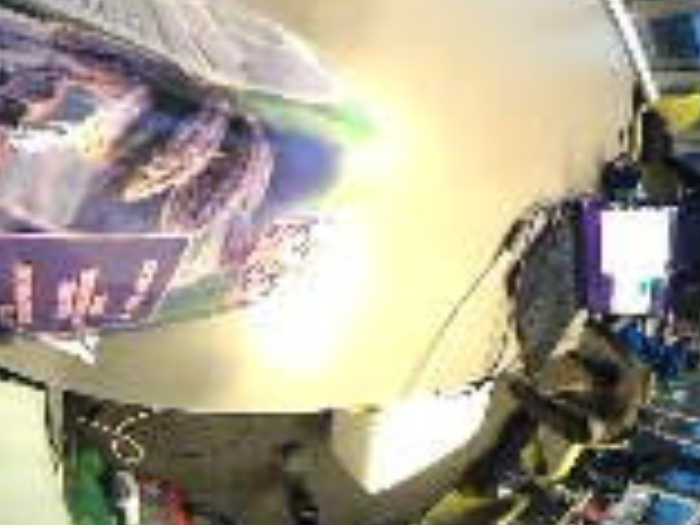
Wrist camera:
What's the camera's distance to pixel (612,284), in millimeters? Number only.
673
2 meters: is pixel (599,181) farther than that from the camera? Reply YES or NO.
NO
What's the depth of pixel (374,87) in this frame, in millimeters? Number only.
311
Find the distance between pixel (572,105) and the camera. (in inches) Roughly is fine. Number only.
22
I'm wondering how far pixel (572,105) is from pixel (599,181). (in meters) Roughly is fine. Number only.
0.28
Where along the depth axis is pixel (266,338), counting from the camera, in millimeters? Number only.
343
